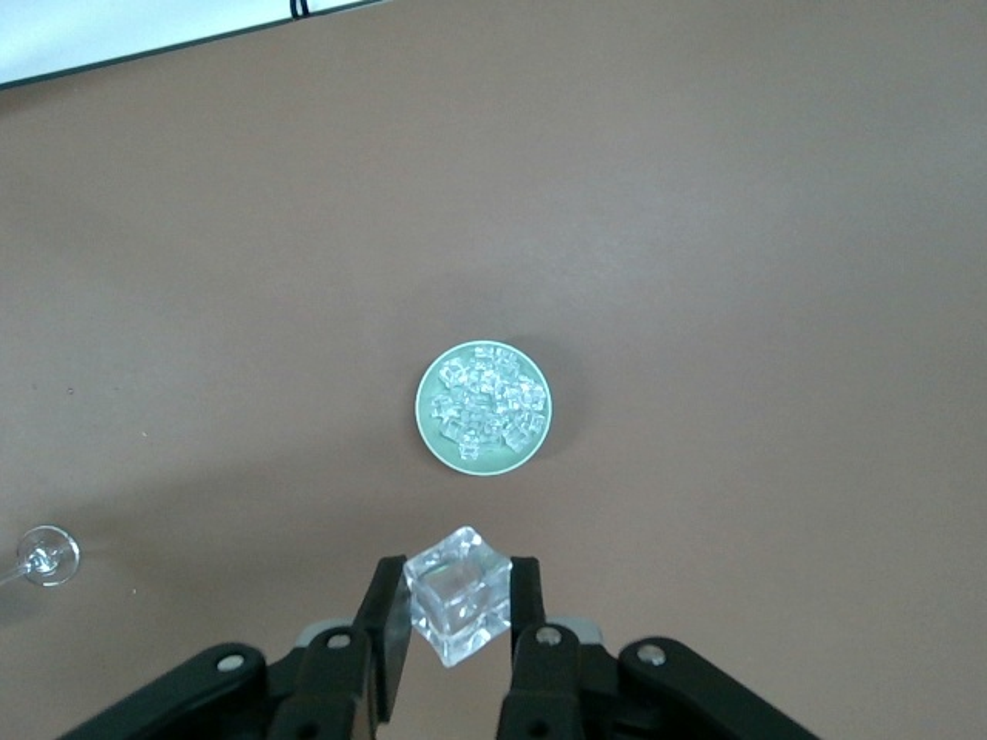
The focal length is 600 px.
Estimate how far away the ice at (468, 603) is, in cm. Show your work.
True span ≈ 3.0 cm
Opposite edges: (431, 547), (492, 638)
Span in the image = √((492 − 431)² + (638 − 547)²) = 110 px
Distance from the camera = focal length × true span / span in the image = 600 × 3.0 / 110 = 16.4 cm
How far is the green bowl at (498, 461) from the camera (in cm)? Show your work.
True span ≈ 13.7 cm
Opposite edges: (415, 408), (551, 408)
Span in the image = 551 − 415 = 136 px
Distance from the camera = focal length × true span / span in the image = 600 × 13.7 / 136 = 60.4 cm
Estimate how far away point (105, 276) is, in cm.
64.7
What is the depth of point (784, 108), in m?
0.613
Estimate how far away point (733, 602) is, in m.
0.651
